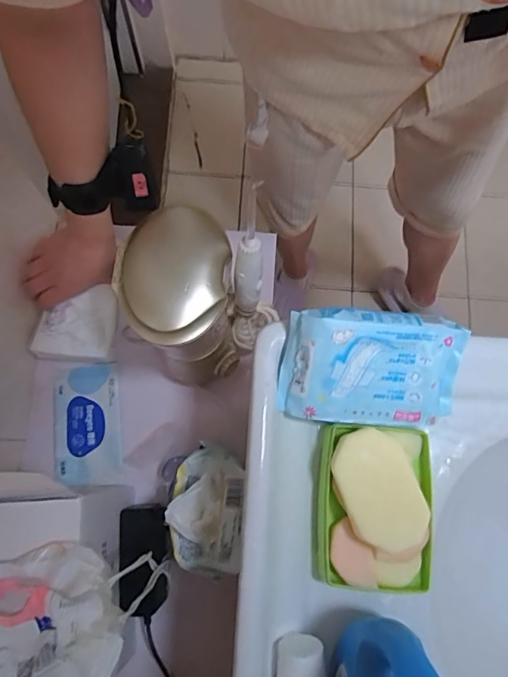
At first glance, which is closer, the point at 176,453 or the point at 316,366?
the point at 316,366

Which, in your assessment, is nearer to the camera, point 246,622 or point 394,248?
point 246,622

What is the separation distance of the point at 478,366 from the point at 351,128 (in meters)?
0.265

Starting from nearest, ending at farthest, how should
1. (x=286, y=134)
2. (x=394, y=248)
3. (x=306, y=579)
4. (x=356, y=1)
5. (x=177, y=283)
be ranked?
(x=356, y=1)
(x=306, y=579)
(x=177, y=283)
(x=286, y=134)
(x=394, y=248)

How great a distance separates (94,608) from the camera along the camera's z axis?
0.338m

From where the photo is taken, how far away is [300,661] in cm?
32.7

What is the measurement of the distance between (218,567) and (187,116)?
1.116 m

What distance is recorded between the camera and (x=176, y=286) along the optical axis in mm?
423

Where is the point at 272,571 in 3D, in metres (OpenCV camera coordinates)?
(0.014, 0.176, 0.348)

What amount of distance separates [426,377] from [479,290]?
2.943 feet

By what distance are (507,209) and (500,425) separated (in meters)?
0.963

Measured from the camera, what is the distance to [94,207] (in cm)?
43.4

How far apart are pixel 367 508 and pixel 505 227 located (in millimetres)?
1075

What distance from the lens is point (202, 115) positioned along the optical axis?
1.201m

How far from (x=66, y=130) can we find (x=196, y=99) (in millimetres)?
942

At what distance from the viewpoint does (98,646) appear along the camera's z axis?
33.4 cm

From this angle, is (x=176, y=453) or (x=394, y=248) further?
(x=394, y=248)

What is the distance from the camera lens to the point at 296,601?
360 mm

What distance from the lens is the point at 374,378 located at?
36.0cm

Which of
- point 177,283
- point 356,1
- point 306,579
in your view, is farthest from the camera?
point 177,283

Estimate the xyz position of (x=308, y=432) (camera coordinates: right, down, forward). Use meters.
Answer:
(0.047, 0.080, 0.393)

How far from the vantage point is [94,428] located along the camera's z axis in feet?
1.816

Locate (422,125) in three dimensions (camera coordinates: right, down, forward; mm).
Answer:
(200, -254, 549)
